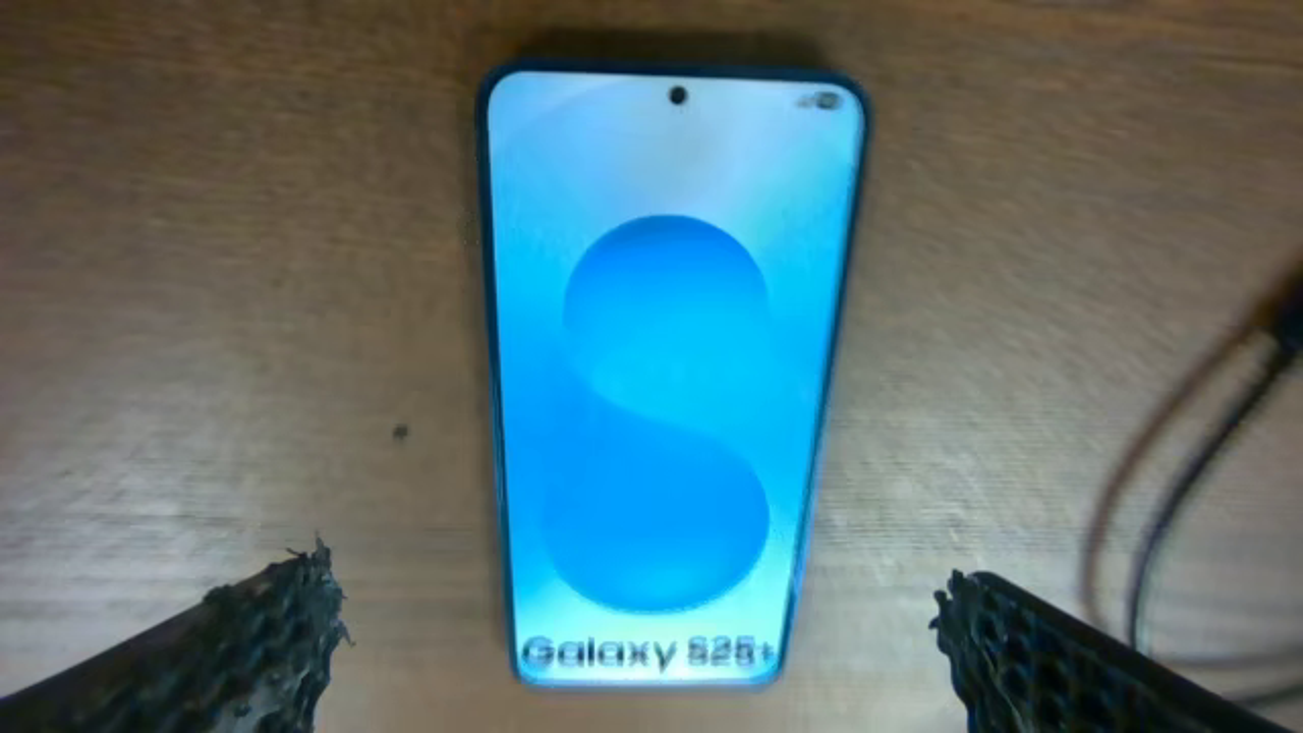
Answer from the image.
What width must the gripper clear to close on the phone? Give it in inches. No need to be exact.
3 in
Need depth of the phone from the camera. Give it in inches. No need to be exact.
5 in
